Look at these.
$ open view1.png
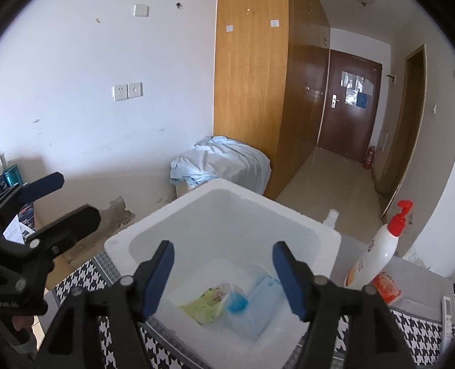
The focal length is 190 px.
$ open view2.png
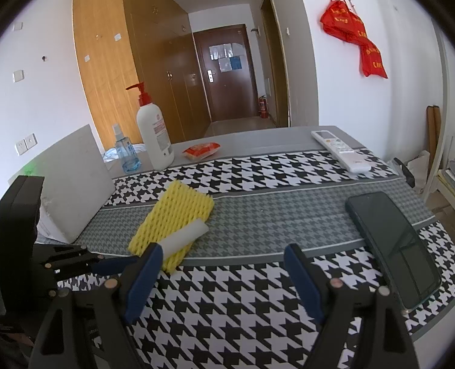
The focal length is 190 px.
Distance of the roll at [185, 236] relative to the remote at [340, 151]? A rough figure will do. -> Approximately 30 cm.
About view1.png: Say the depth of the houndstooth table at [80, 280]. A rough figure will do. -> Approximately 23 cm.
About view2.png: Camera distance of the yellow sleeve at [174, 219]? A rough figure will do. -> Approximately 21 cm.
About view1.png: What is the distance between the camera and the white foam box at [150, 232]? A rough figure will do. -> Approximately 17 cm.
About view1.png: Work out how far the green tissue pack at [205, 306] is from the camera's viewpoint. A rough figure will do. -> Approximately 21 cm.
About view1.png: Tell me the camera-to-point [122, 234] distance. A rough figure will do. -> Approximately 16 cm.
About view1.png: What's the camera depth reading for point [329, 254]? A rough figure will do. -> Approximately 15 cm.
